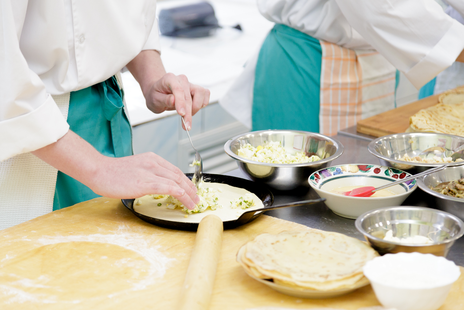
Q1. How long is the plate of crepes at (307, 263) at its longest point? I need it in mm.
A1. It comes to about 193 mm.

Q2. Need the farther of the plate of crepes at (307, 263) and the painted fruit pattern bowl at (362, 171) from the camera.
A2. The painted fruit pattern bowl is deeper.

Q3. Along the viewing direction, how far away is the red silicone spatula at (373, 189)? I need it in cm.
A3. Estimated at 113.1 cm.

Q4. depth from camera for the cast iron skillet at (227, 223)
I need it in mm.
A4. Around 1102 mm.

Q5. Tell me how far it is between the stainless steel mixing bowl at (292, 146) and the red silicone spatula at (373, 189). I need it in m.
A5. 0.256 m

